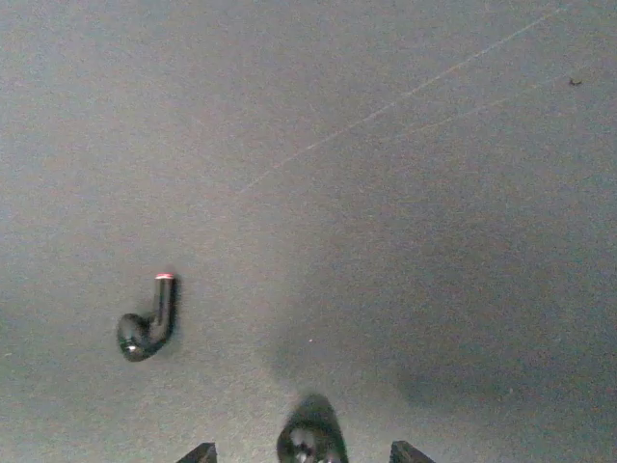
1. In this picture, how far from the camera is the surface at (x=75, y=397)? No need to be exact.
15 cm
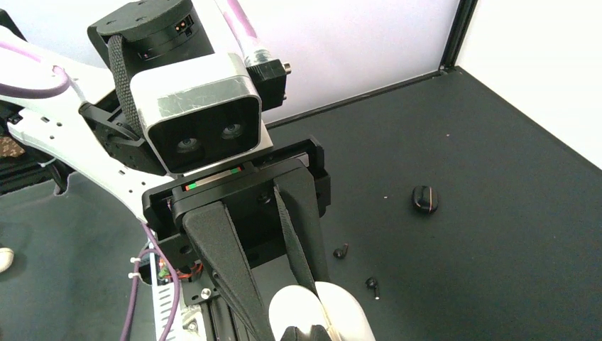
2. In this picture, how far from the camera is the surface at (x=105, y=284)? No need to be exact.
51 cm
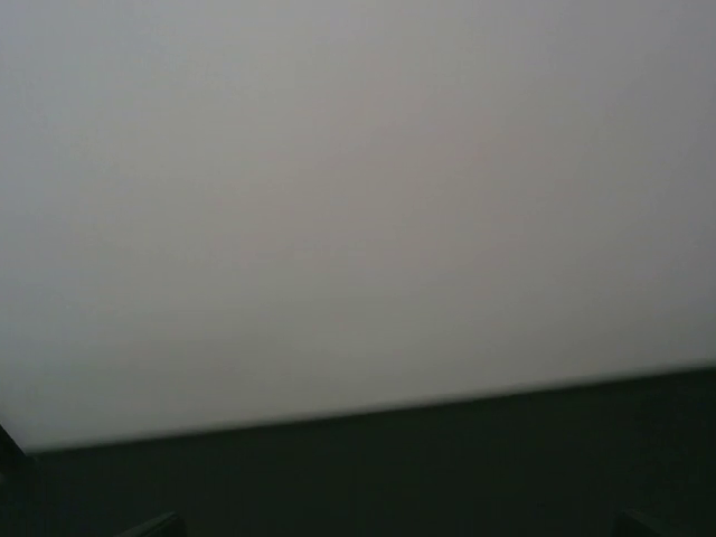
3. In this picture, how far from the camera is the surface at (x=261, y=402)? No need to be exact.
73 cm
